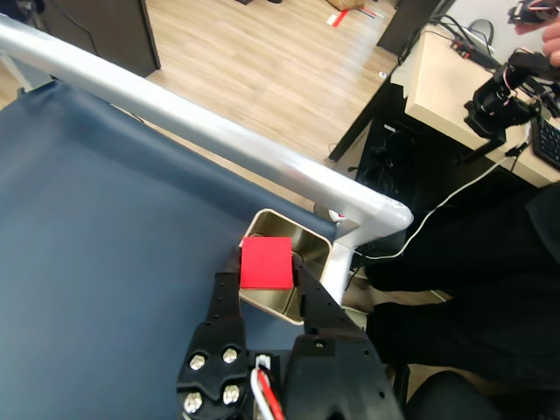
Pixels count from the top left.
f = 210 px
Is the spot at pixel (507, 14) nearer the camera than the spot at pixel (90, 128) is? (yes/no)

no

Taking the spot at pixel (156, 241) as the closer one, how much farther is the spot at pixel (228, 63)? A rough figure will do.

Around 46 inches deeper.

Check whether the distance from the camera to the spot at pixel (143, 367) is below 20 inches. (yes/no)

yes

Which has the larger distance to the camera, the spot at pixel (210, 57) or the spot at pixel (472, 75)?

The spot at pixel (210, 57), by depth.

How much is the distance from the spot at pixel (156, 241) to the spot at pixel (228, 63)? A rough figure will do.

Close to 61 inches.

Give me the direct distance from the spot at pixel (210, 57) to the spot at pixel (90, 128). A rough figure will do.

About 56 inches apart.

